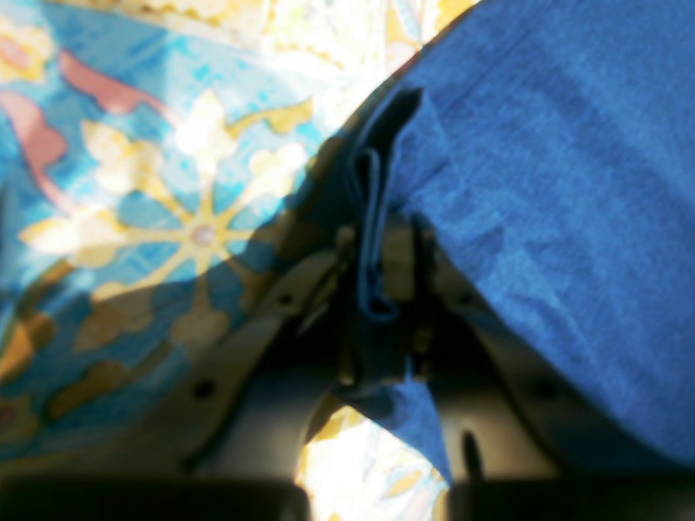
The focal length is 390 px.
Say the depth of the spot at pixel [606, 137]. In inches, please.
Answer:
The range from the camera to the spot at pixel [606, 137] is 7.0 in.
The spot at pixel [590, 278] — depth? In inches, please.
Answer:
The spot at pixel [590, 278] is at a depth of 7.1 in.
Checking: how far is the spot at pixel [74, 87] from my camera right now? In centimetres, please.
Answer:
Looking through the camera, the spot at pixel [74, 87] is about 8.5 cm away.
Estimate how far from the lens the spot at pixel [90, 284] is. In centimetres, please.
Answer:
The spot at pixel [90, 284] sits 9.0 cm from the camera.
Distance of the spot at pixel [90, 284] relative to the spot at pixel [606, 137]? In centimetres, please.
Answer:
The straight-line distance between the spot at pixel [606, 137] and the spot at pixel [90, 284] is 21.0 cm.
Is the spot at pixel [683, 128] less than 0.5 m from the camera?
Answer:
Yep
